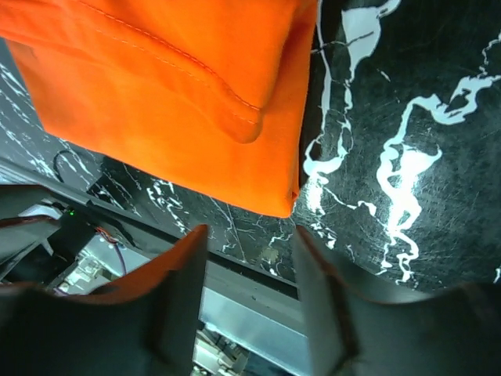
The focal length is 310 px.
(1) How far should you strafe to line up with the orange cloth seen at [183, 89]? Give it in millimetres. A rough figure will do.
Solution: left by 26
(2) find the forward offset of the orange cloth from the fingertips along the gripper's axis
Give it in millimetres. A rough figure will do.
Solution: 30
